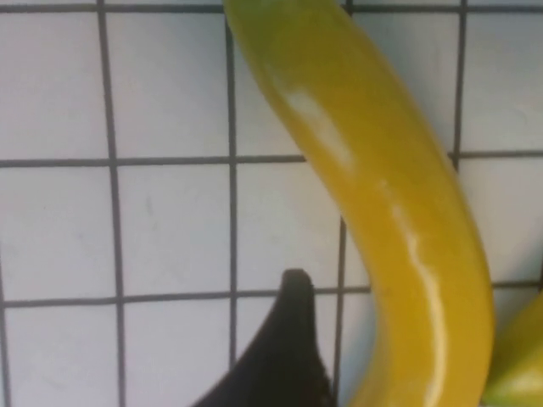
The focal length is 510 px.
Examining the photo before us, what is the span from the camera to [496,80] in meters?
0.19

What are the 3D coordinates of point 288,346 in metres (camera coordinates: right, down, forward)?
(0.003, 0.021, 0.081)

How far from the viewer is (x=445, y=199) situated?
152 millimetres

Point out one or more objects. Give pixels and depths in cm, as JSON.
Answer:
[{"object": "banana", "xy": [382, 195], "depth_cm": 14.9}]

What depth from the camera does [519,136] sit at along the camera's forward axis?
0.632ft

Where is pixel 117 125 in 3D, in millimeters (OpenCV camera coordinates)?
(-53, -31, 180)

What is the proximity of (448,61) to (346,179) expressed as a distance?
7.0cm

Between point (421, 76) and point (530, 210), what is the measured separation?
0.219ft

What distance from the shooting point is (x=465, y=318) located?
0.520 feet

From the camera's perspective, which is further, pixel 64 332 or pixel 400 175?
pixel 64 332

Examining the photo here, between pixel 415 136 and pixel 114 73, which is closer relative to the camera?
pixel 415 136

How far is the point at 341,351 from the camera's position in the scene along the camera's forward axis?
0.672ft

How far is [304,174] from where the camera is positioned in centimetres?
18.9

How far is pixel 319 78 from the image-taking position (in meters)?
0.14

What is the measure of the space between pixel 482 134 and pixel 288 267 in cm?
8.7

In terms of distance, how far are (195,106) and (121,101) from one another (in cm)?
2.5

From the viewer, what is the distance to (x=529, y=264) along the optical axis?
7.91 inches

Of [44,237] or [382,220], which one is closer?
[382,220]
